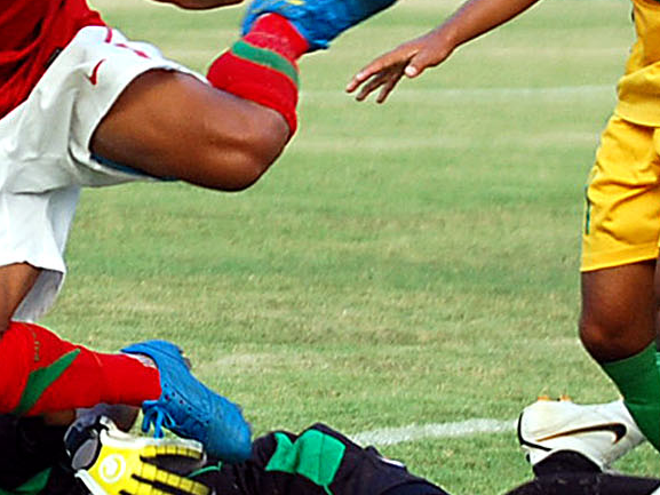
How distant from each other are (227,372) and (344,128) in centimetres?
1490

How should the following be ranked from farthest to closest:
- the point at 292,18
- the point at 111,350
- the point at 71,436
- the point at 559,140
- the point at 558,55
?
the point at 558,55 → the point at 559,140 → the point at 111,350 → the point at 292,18 → the point at 71,436

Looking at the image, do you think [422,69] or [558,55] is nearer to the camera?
[422,69]

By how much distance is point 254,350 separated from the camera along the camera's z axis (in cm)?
1788

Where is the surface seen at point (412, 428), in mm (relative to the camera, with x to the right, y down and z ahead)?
(235, 516, 15630)

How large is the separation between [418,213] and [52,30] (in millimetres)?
13054

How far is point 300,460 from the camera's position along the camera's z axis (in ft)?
35.0

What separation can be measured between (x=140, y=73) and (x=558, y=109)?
22299mm

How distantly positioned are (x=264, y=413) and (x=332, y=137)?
15211 mm

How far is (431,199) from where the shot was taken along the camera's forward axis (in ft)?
85.7

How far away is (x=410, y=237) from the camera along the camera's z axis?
77.6 feet

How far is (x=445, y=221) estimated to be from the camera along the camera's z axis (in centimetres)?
2474

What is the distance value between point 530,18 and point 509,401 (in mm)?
31223

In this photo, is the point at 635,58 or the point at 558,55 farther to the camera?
the point at 558,55

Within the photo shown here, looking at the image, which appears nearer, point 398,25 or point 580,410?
point 580,410

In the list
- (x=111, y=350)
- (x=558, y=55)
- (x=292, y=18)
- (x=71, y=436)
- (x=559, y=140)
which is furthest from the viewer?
(x=558, y=55)

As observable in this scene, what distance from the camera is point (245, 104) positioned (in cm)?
1218

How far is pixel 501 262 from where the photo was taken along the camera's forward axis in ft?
73.7

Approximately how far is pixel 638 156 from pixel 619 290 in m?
0.30

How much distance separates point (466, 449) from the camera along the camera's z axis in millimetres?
15052

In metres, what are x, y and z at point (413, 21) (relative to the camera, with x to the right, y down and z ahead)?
(0.69, -1.86, 44.85)

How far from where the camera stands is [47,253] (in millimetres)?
11947

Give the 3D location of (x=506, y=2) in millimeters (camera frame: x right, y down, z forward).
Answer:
(402, -558, 12461)
